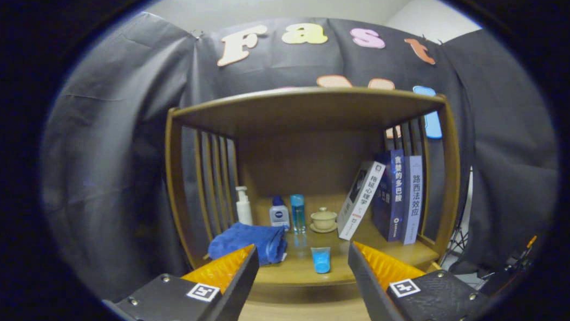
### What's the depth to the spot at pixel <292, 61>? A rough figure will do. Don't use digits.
six hundred ninety-one millimetres

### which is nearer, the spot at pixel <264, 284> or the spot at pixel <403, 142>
the spot at pixel <264, 284>

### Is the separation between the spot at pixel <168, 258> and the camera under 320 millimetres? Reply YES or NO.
NO

